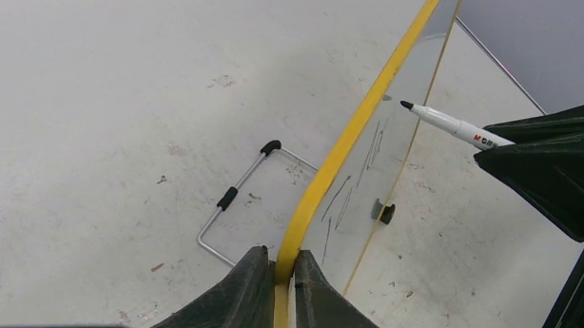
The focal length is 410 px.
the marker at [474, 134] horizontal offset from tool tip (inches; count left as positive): -4.1
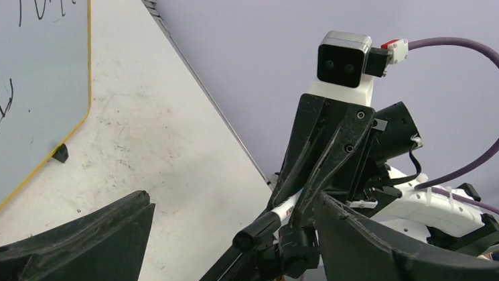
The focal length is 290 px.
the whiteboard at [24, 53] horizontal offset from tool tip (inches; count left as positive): +8.1
